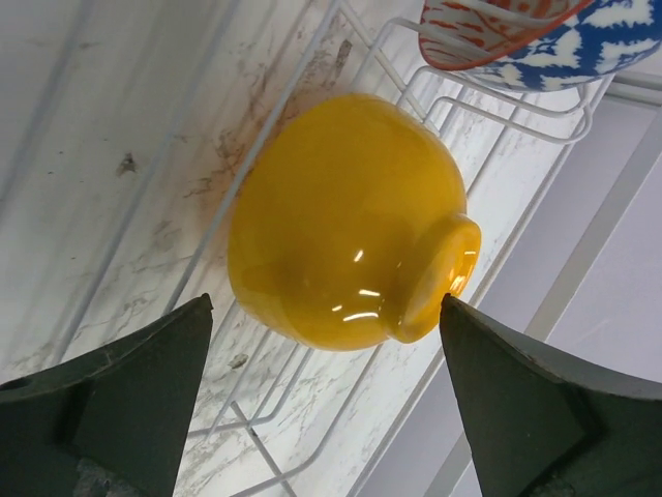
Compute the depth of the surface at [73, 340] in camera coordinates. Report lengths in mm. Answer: 145 mm or so.
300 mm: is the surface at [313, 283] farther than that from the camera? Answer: No.
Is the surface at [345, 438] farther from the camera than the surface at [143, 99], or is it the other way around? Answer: The surface at [345, 438] is further away.
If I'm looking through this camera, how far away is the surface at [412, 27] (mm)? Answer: Estimated at 164 mm.
